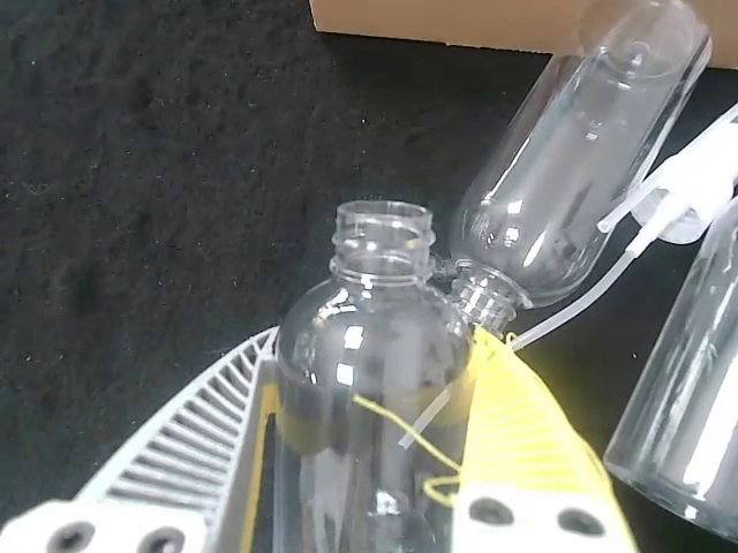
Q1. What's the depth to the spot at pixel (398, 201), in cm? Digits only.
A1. 18.0

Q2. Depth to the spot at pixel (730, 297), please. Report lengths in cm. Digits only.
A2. 14.3

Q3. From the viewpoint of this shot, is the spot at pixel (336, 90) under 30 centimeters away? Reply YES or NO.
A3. YES

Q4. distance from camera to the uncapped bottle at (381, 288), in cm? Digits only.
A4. 11.0

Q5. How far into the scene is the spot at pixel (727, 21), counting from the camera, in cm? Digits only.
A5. 16.3

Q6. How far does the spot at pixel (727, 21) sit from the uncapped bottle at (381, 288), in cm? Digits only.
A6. 14.8

